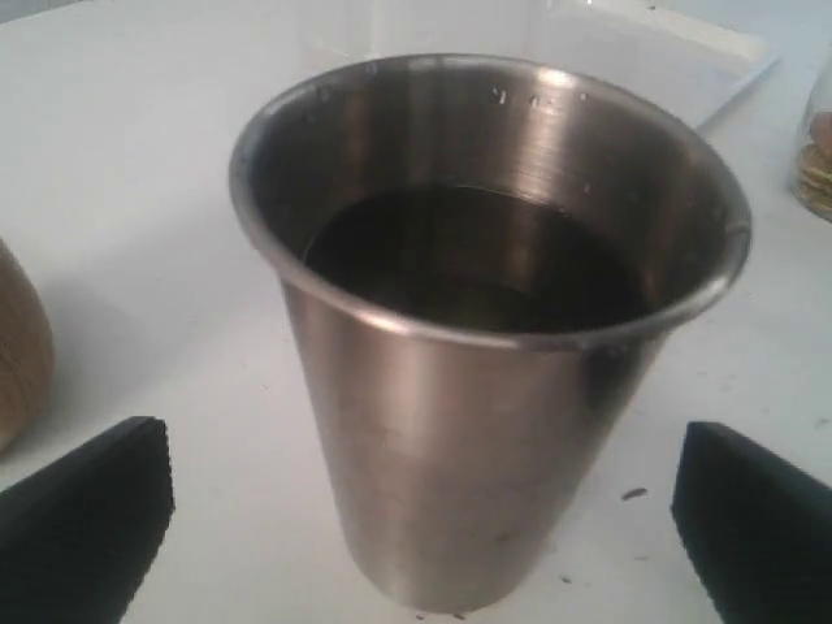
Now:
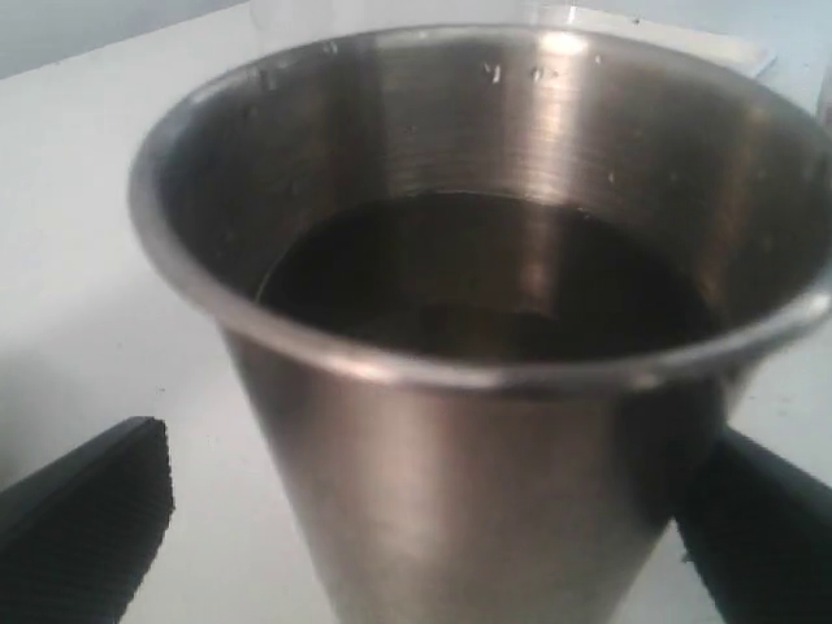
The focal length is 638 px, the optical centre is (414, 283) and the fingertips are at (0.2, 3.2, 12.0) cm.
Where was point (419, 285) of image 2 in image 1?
[426, 257]
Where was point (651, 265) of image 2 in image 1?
[610, 261]
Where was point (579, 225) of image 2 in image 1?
[557, 222]
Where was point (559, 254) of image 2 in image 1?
[539, 243]
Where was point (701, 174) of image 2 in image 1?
[651, 197]
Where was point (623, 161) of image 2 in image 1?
[596, 178]
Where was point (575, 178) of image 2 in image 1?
[558, 185]
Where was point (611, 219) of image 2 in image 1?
[583, 220]
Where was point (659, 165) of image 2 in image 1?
[623, 185]
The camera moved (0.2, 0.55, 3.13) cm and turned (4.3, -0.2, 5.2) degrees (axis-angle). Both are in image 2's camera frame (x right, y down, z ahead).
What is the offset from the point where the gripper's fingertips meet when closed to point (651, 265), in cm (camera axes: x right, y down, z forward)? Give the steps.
Same point in image 1: (610, 261)
Lens distortion: small
Corrected for the turn = (610, 261) rotated by (-4.3, 0.2, -5.2) degrees = (612, 291)
Shift in x = 612 − 651 = -39 px
Pixels from centre = 612 − 414 = 198 px
Depth = (focal length × move right − pixels from centre × move ahead) ÷ shift = (638 × 0.2 − 198 × 3.13) ÷ (-39) = (127.6 − 619.74) ÷ (-39) = -492.14 ÷ (-39) = 12.6 cm
Right of the camera = (x − centre x) × depth ÷ focal length = (651 − 414) × 12.6 ÷ 638 = 4.7 cm
Down from the camera = (y − centre y) × depth ÷ focal length = (265 − 283) × 12.6 ÷ 638 = -0.4 cm
From the fingertips = (right, down, depth) − fingertips = (4.7, -0.4, 12.6) − (0.2, 3.2, 12.0) = (4.5, -3.6, 0.6) cm
Is that point where the fingertips would close? no
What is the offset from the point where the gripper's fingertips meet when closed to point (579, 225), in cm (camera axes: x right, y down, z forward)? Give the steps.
Same point in image 1: (557, 222)
Lens distortion: small
Corrected for the turn = (557, 222) rotated by (-4.3, 0.2, -5.2) degrees = (555, 257)
Shift in y = 257 − 225 = 32 px
Pixels from centre = 257 − 283 = -26 px
Depth = (focal length × move down − pixels from centre × move ahead) ÷ shift = (638 × 0.55 − (-26) × 3.13) ÷ 32 = (350.9 − (-81.38)) ÷ 32 = 432.28 ÷ 32 = 13.5 cm
Right of the camera = (x − centre x) × depth ÷ focal length = (579 − 414) × 13.5 ÷ 638 = 3.5 cm
Down from the camera = (y − centre y) × depth ÷ focal length = (225 − 283) × 13.5 ÷ 638 = -1.2 cm
From the fingertips = (right, down, depth) − fingertips = (3.5, -1.2, 13.5) − (0.2, 3.2, 12.0) = (3.3, -4.4, 1.5) cm
Is that point where the fingertips would close? no
